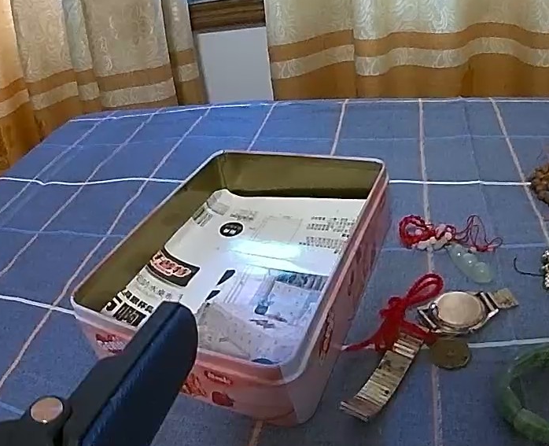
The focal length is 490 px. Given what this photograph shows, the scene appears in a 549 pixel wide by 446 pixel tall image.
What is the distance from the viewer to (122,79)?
0.903 metres

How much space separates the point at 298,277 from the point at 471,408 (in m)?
0.149

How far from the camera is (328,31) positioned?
88.9 cm

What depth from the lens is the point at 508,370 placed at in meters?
0.221

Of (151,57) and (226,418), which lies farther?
(151,57)

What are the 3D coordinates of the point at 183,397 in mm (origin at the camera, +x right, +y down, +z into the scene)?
(-55, 98, 259)

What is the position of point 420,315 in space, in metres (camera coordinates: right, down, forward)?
(0.084, 0.055, 0.273)

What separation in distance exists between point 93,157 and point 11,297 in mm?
248

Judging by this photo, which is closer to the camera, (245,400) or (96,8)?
(245,400)

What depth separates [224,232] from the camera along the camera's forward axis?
0.389m

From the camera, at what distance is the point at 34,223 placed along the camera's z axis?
1.478 ft

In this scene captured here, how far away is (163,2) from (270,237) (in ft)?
2.352

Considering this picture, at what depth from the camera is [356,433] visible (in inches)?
8.74

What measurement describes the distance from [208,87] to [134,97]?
7.83 inches

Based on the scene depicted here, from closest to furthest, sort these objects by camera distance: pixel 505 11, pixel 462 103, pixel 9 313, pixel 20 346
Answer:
pixel 20 346 < pixel 9 313 < pixel 462 103 < pixel 505 11

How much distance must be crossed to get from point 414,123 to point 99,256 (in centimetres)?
35.1

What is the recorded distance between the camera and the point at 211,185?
41.1cm

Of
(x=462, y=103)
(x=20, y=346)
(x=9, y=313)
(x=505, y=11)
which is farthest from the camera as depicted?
(x=505, y=11)

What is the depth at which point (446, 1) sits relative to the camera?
2.458 feet

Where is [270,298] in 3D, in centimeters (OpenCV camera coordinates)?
(-0.4, 5.0, 31.8)

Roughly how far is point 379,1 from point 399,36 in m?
0.084

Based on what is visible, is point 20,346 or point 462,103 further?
point 462,103

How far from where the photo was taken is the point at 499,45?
0.826 meters
